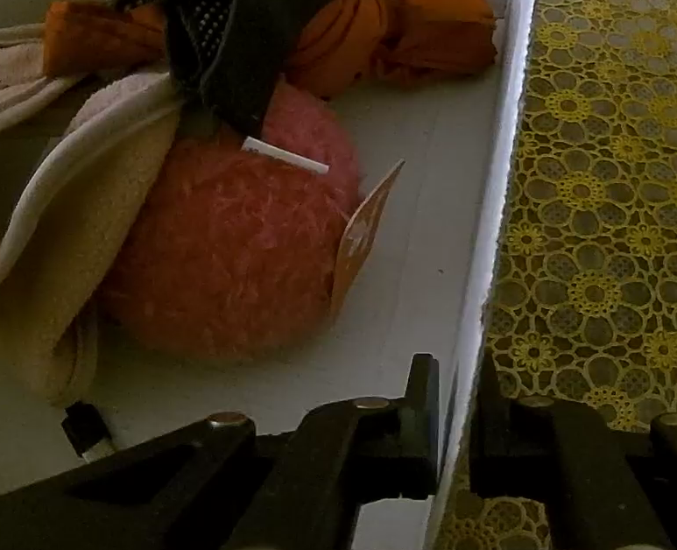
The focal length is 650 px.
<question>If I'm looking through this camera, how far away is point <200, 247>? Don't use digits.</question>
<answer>nineteen centimetres</answer>
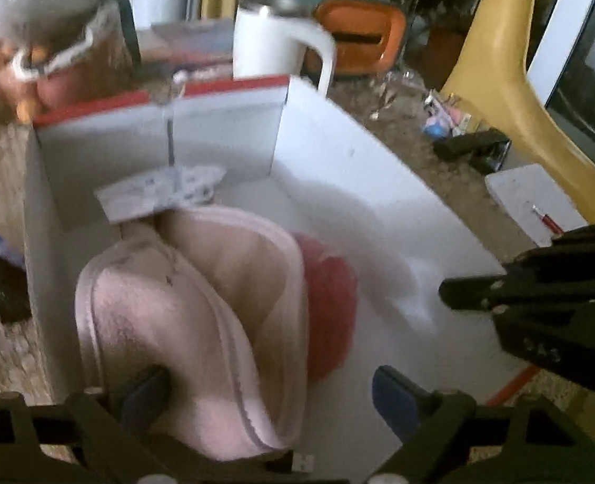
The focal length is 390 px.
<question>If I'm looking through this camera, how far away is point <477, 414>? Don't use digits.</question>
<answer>eight centimetres</answer>
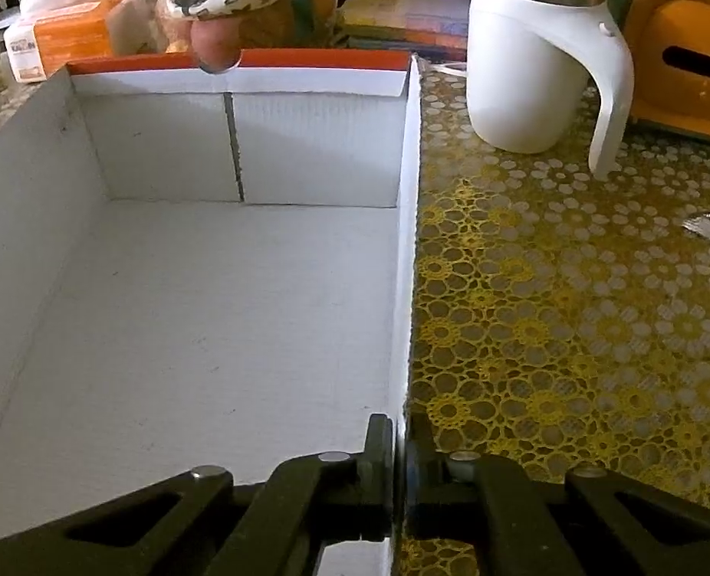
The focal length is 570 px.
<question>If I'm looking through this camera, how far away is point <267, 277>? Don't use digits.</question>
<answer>thirty-one centimetres</answer>
